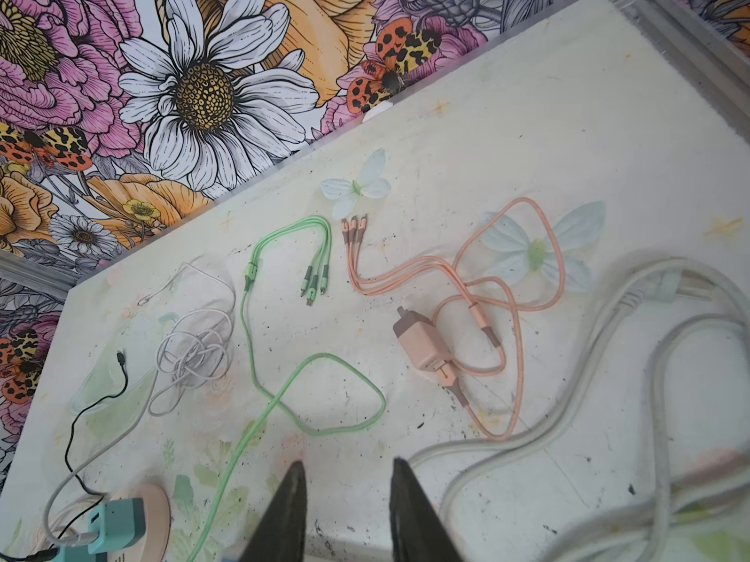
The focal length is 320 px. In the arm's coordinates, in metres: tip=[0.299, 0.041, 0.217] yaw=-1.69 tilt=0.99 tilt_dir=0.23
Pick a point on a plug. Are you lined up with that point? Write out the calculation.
Plug: pixel (417, 334)
Going straight down, the gripper lands at: (465, 461)
Error right in the image ≈ -0.020 m
Error up in the image ≈ 0.095 m
Image right, in the arm's axes = (cos(yaw), sin(yaw)) = (cos(-1.69), sin(-1.69)) = (-0.119, -0.993)
Image up, in the arm's axes = (-sin(yaw), cos(yaw)) = (0.993, -0.119)
Move = error right * image right + error up * image up = -0.020 * (-0.119, -0.993) + 0.095 * (0.993, -0.119) = (0.097, 0.009) m
Target = tip + move = (0.299, 0.041) + (0.097, 0.009) = (0.396, 0.050) m
Distance to move = sqrt(0.097^2 + 0.009^2) = 0.097 m
Lined up (within 0.02 m)? 0.097 >= 0.02, so no
